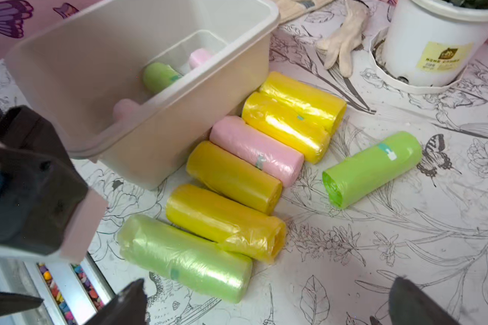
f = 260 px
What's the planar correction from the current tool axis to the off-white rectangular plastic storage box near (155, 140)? 13.3 cm to the left; 3.3 cm down
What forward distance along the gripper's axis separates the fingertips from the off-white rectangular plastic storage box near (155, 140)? 20.6 cm
